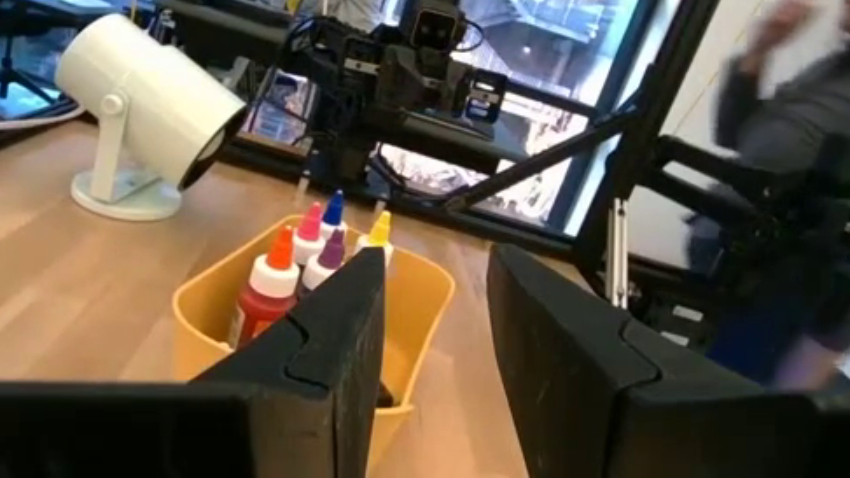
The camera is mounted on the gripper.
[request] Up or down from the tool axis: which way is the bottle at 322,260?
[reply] down
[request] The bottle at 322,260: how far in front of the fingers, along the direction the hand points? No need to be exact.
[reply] 22 cm
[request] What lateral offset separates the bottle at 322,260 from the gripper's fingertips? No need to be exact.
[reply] left 5 cm
